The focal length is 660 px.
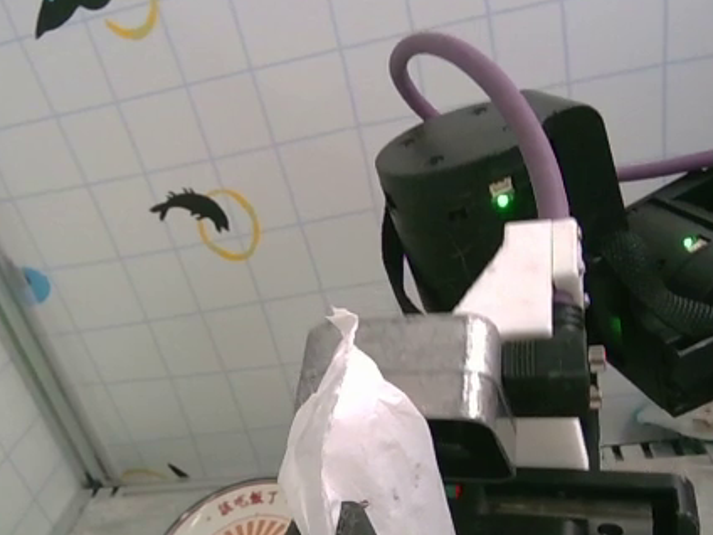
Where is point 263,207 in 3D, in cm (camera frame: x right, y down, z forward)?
(-9.7, -6.1, 68.3)

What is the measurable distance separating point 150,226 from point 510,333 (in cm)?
62.4

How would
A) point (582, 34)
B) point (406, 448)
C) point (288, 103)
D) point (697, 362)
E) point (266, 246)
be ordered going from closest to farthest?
point (406, 448), point (697, 362), point (582, 34), point (288, 103), point (266, 246)

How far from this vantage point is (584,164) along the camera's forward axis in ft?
0.705

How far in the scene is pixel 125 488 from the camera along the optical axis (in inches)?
32.22

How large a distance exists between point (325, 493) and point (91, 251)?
2.304ft

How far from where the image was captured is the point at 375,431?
97 mm

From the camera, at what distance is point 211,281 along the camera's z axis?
28.62 inches

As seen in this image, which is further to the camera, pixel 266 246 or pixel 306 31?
pixel 266 246

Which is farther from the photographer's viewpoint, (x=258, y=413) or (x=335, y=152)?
(x=258, y=413)

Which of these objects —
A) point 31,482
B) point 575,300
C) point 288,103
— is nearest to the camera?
point 575,300

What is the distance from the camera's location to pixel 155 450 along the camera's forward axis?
2.776 ft

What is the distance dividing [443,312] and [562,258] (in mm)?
82

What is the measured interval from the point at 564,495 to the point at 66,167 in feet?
2.129

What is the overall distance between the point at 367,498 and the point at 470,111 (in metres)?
0.172

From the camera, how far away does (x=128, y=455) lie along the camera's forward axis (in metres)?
0.855

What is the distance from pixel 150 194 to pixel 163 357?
0.206m

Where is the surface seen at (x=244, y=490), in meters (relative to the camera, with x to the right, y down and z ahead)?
(-0.125, 0.249, 0.717)

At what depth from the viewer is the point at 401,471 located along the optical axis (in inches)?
3.91

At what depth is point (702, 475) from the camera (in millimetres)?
634

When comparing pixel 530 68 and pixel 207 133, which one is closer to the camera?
pixel 530 68

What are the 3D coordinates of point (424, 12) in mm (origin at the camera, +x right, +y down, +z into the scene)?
(58, -220, 590)

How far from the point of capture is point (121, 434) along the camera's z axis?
0.840 m
